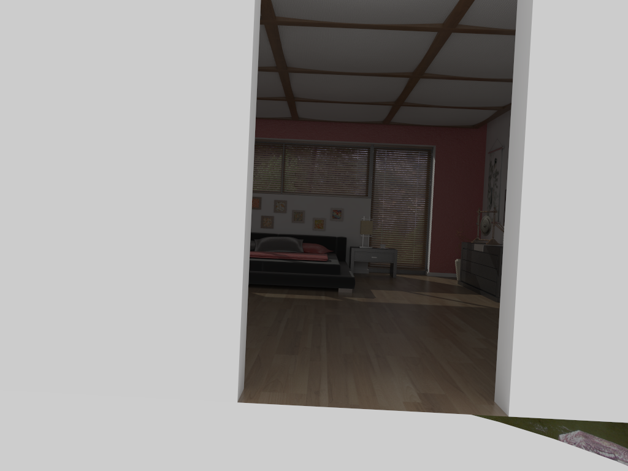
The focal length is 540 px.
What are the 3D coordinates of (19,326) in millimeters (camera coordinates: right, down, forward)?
(-1311, 405, 2419)

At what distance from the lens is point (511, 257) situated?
2454 millimetres

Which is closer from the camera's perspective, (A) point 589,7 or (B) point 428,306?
(A) point 589,7

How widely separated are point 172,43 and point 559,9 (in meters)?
1.68

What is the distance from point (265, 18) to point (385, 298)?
317cm

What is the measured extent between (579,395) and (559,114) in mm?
1232

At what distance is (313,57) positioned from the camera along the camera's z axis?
510 centimetres

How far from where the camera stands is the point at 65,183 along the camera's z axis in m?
2.40

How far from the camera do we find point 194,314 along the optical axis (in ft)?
7.89

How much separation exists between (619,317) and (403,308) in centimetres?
301

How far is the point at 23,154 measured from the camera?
2397mm

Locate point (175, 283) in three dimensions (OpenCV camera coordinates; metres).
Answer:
(-0.61, 0.21, 2.40)

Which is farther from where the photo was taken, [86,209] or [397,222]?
[397,222]

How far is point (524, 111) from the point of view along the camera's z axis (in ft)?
7.84

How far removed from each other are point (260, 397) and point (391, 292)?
13.5 feet

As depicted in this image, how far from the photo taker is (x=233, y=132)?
2.38 metres

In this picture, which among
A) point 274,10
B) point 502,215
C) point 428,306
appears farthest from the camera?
point 502,215

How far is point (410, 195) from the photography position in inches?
351

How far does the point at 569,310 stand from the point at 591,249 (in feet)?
0.92

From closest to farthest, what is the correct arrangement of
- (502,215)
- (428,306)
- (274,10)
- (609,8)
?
(609,8) → (274,10) → (428,306) → (502,215)

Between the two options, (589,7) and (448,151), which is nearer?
(589,7)

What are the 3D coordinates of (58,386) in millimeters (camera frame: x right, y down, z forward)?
(-1139, 671, 2425)

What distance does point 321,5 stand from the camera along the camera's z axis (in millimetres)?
3847
